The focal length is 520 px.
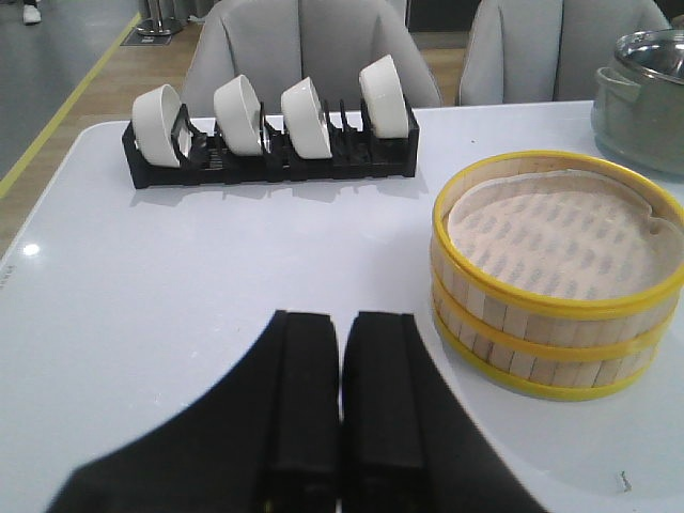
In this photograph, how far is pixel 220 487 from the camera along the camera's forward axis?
62mm

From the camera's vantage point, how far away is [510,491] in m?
0.067

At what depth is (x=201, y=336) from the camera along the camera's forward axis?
524mm

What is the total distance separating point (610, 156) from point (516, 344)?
49.7cm

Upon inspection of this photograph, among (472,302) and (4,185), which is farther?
(4,185)

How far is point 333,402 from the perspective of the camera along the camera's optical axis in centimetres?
8.5

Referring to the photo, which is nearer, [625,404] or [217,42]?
[625,404]

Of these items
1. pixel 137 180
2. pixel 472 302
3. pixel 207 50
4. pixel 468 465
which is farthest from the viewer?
pixel 207 50

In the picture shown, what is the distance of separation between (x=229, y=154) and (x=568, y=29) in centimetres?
75.7

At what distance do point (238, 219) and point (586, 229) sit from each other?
409 millimetres

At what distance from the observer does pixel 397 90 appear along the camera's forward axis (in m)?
0.692

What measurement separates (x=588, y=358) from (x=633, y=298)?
0.226 ft

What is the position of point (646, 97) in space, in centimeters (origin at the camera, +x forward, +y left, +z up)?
(71.3, -40.9, 18.2)

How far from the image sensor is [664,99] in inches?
27.45

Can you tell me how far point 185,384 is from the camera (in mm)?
479

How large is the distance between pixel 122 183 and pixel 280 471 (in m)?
0.750

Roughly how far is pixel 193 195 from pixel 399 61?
0.473 m

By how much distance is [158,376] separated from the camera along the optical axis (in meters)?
0.486

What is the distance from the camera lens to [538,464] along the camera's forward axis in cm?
42.0

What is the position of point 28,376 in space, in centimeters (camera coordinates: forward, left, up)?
(48.7, 29.0, -13.3)

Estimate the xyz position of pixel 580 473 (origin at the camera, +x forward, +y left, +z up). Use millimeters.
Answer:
(413, -186, -188)

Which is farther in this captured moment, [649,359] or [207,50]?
[207,50]

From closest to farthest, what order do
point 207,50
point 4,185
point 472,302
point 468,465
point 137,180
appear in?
point 468,465 < point 472,302 < point 137,180 < point 207,50 < point 4,185
